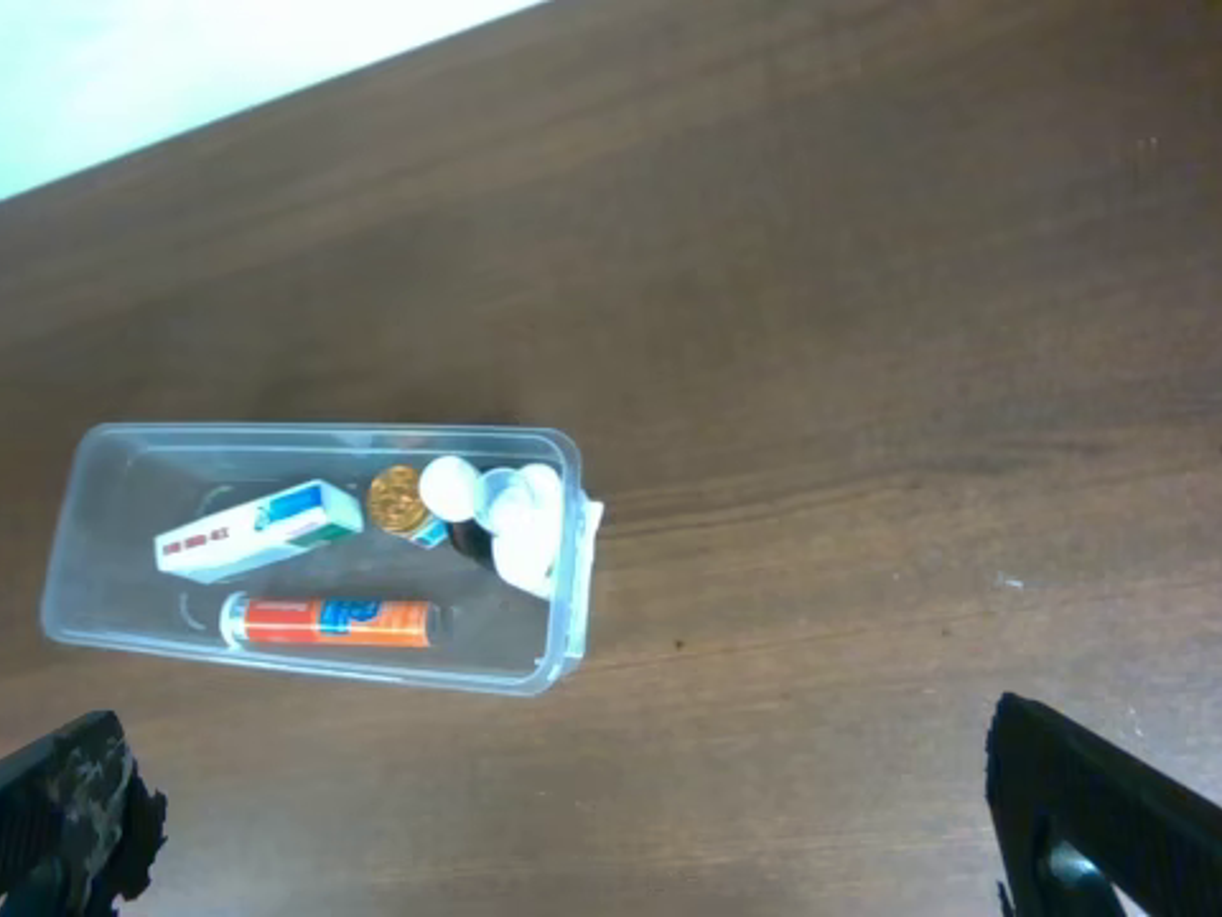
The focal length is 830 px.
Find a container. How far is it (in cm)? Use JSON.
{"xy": [159, 472], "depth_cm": 57.0}
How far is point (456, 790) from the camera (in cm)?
48.6
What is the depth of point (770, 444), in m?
0.487
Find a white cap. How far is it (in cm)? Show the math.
Location: (446, 475)
Opposite edges: (449, 457), (449, 520)
Size in pixels = 520 - 457 = 63 px
Actual size ≈ 3.3 cm
Depth = focal length × actual size / size in pixels = 830 × 3.3 / 63 = 43.5 cm
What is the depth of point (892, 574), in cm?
45.0
